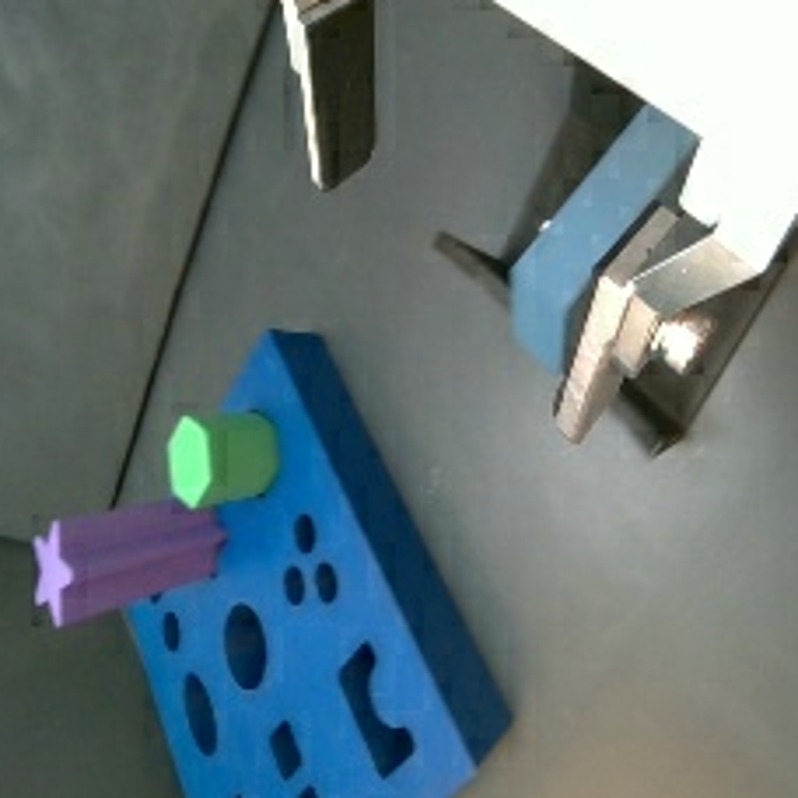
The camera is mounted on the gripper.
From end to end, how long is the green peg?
About 6.3 cm

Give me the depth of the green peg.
About 31.0 cm

